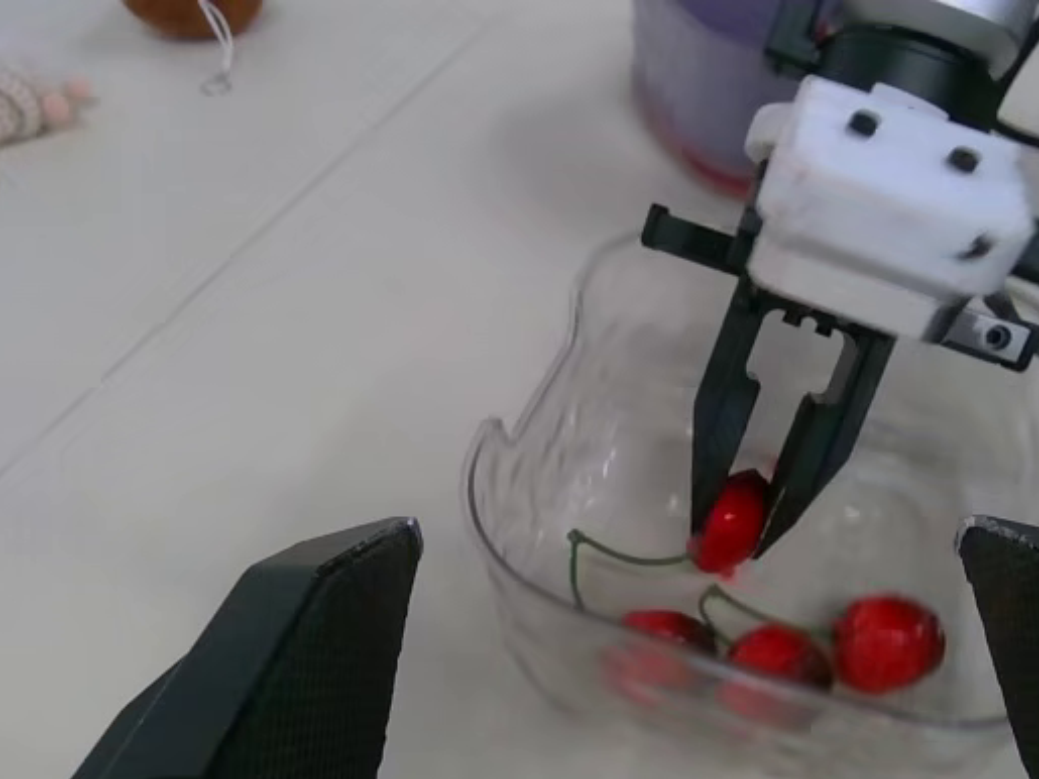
The camera is separated from the red cherry at pixel (x=888, y=640) by 22 cm.
A gripper closing on the red cherry at pixel (x=888, y=640) needs an opening of about 3 cm.
